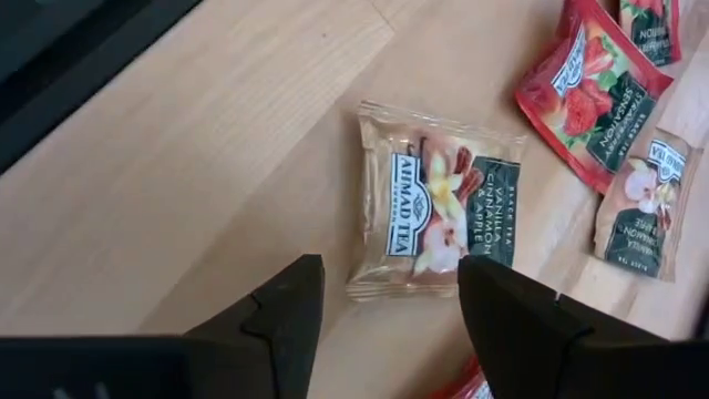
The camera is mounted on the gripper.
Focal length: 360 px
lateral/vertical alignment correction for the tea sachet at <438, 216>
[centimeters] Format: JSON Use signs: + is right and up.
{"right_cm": 2.0, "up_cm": 0.4}
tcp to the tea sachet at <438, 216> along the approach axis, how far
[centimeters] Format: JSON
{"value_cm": 2.7}
